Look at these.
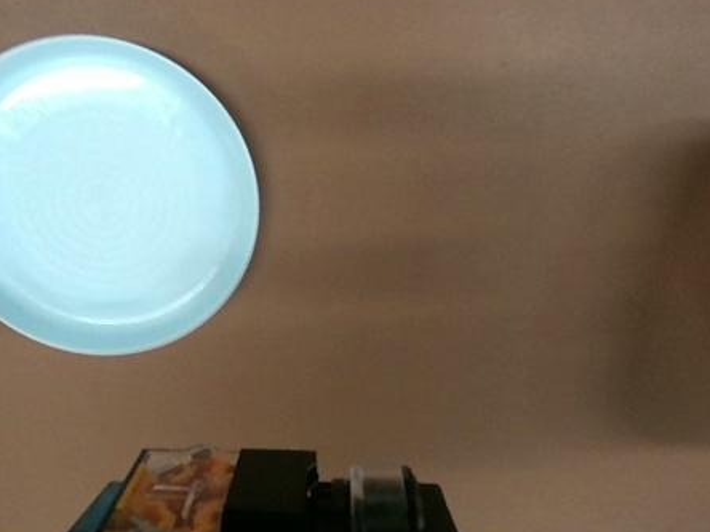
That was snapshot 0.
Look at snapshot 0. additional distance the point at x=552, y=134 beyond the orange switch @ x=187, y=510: 11.3 inches
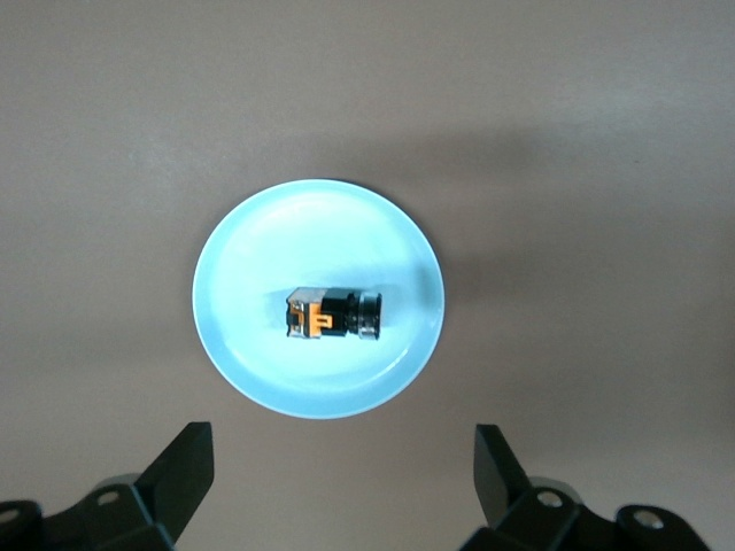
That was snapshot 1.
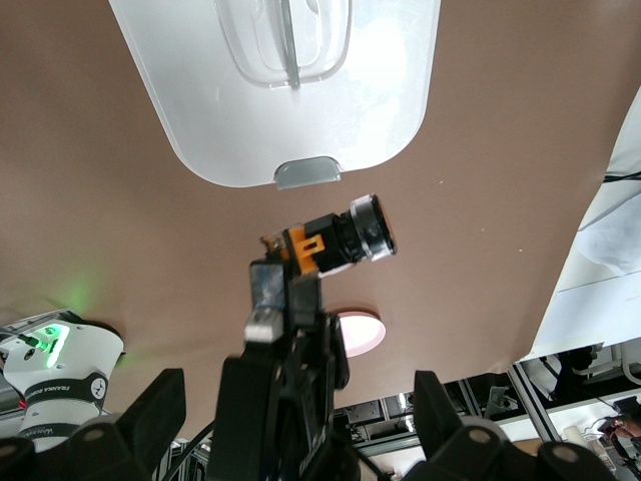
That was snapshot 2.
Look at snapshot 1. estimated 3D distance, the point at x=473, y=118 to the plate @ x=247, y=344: 9.5 inches
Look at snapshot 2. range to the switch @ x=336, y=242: 9.8 inches
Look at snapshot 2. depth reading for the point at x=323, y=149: 14.4 inches
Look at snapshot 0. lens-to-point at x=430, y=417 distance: 18.1 inches
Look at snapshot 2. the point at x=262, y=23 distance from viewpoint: 11.1 inches
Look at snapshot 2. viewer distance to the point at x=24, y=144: 18.9 inches
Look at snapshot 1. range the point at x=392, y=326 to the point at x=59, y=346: 10.4 inches
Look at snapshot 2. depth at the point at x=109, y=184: 21.2 inches
